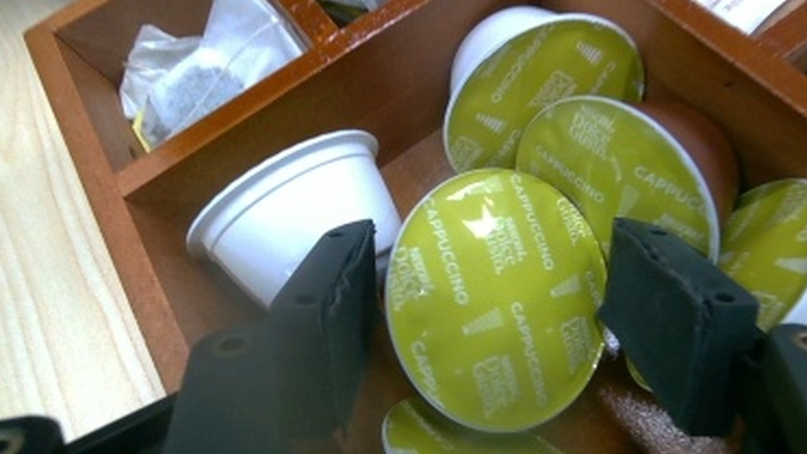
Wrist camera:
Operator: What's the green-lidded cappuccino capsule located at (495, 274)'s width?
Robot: 41mm
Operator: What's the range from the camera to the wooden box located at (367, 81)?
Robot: 121mm
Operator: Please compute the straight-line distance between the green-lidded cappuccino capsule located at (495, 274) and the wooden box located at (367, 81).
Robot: 61mm
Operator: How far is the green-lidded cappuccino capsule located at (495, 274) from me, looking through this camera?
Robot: 96mm
